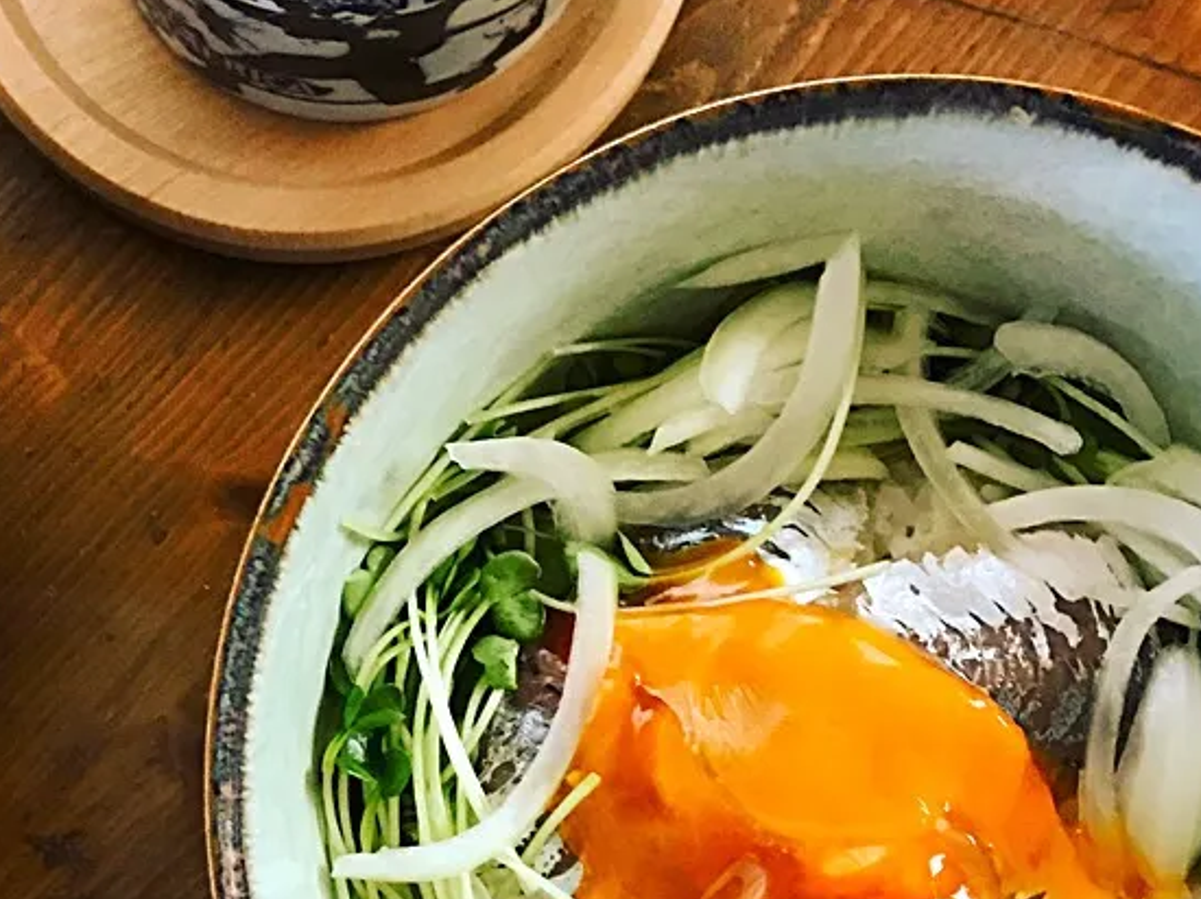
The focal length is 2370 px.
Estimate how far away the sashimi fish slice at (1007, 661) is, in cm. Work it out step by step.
Edge pixels: (862, 572), (1083, 765)
Real size ~ 3.9 cm
Size in pixels = sqrt((1083 - 862)**2 + (765 - 572)**2) = 293 px
Depth = focal length * real size / size in pixels = 2370 * 3.9 / 293 = 31.5 cm
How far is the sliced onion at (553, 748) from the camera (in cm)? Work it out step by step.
Edge pixels: (604, 553), (348, 880)
Real size ~ 5.4 cm
Size in pixels = sqrt((604 - 348)**2 + (880 - 553)**2) = 415 px
Depth = focal length * real size / size in pixels = 2370 * 5.4 / 415 = 30.8 cm
